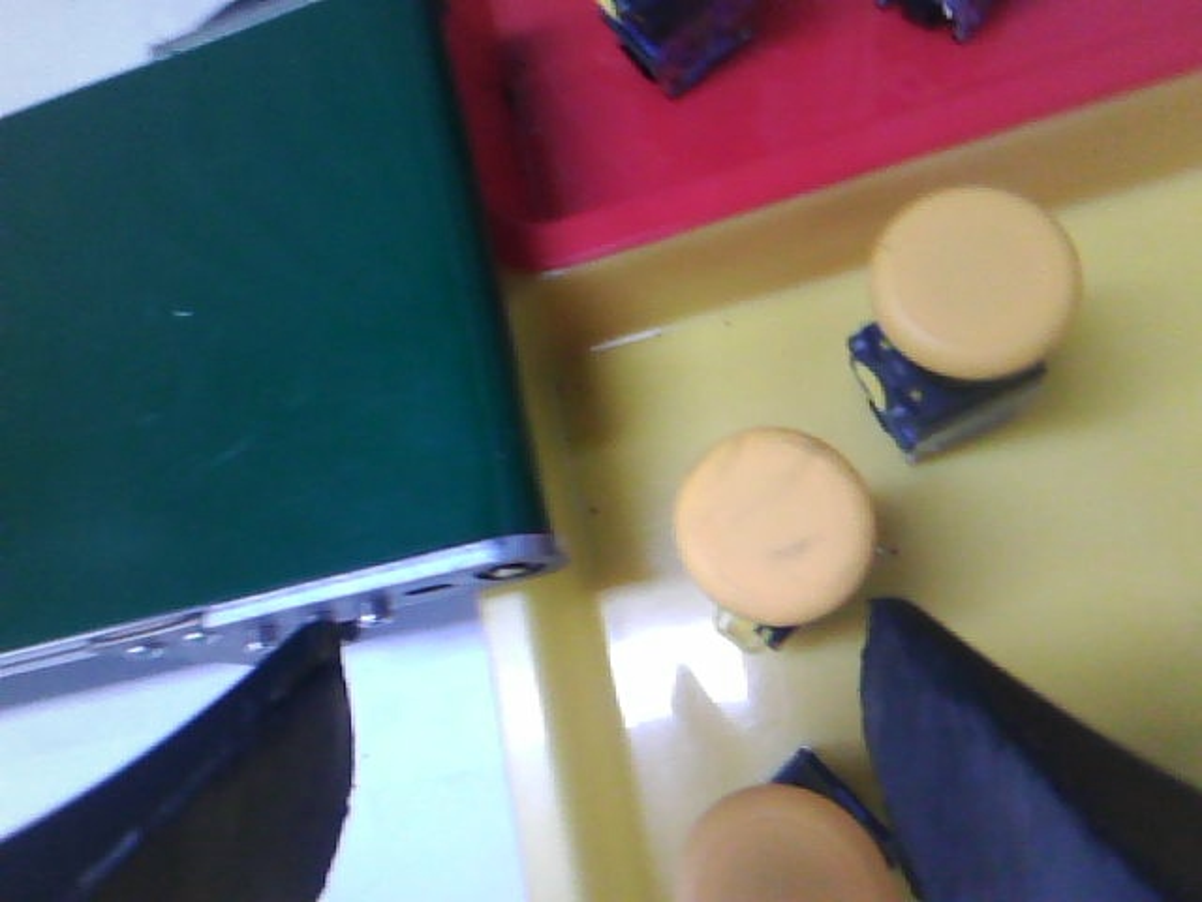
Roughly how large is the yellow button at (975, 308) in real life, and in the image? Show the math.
Real size ≈ 3.9 cm
Edges: (975, 186), (975, 378)
Apparent size = 378 − 186 = 192 px
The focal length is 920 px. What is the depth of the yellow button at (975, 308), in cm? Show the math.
Distance from the camera = focal length × real size ÷ apparent size = 920 × 3.9 ÷ 192 = 18.7 cm
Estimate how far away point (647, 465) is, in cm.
26.6
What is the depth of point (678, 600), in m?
0.26
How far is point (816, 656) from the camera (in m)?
0.24
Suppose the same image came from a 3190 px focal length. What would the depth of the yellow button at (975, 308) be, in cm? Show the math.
Distance from the camera = focal length × real size ÷ apparent size = 3190 × 3.9 ÷ 192 = 64.8 cm
